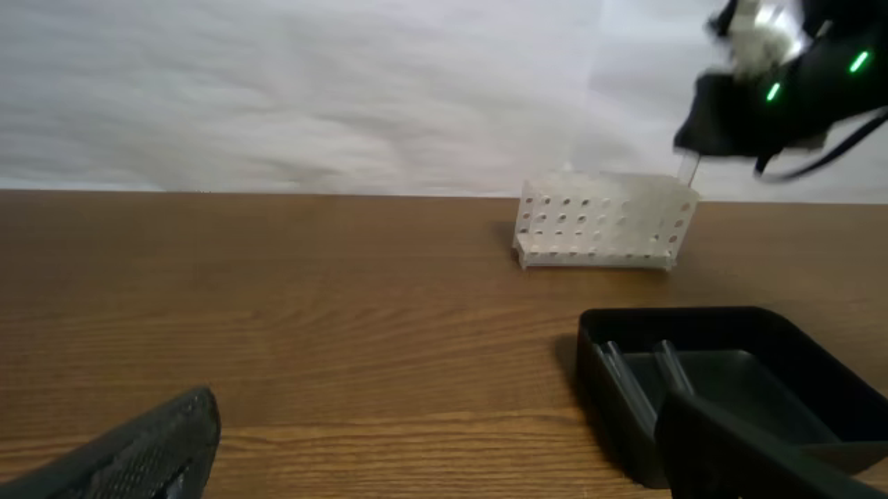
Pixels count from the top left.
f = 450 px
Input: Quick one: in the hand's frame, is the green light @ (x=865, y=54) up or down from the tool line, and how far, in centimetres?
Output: 6.1 up
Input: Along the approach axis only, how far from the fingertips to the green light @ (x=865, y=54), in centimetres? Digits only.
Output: 22.7
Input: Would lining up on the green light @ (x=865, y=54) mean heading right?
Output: yep
